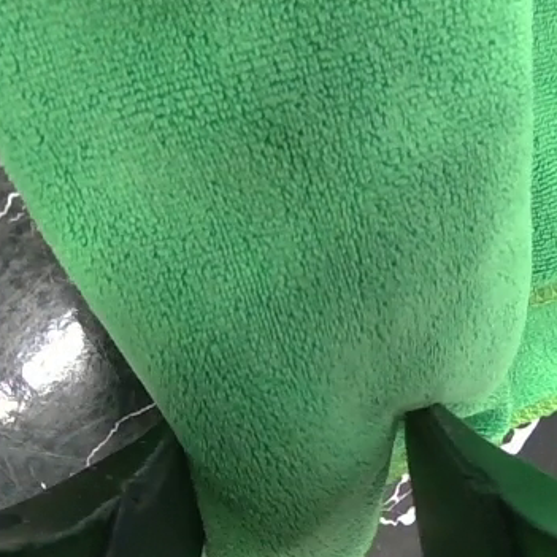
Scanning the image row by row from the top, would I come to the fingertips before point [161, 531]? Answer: yes
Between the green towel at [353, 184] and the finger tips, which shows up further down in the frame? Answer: the finger tips
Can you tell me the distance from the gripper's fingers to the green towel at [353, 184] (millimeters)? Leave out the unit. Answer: 64
